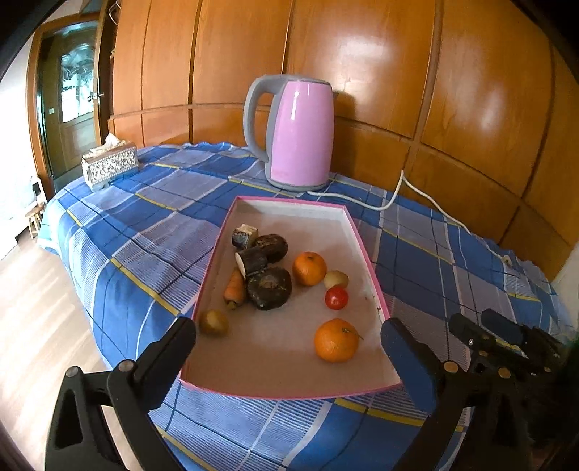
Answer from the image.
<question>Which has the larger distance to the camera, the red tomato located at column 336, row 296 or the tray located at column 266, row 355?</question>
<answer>the red tomato</answer>
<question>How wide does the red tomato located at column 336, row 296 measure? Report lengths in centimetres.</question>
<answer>approx. 2.5 centimetres</answer>
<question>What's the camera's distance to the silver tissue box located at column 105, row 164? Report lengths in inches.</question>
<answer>approx. 16.2 inches</answer>
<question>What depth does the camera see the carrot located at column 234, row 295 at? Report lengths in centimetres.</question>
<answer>approx. 21.7 centimetres</answer>
